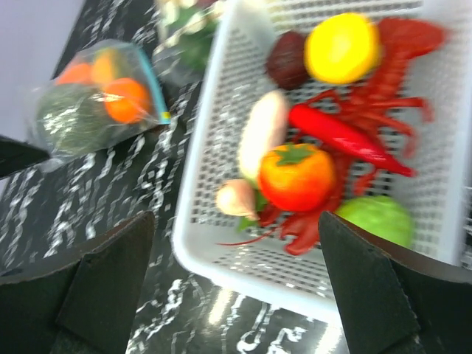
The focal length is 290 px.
Should someone push the dark green netted ball rightward, as the camera sees it, to bring it within the gripper's reach? Return JSON. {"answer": "yes"}
If this photo were flipped left to right, which half would the dark green netted ball appear in, right or left? Return JSON. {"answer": "right"}
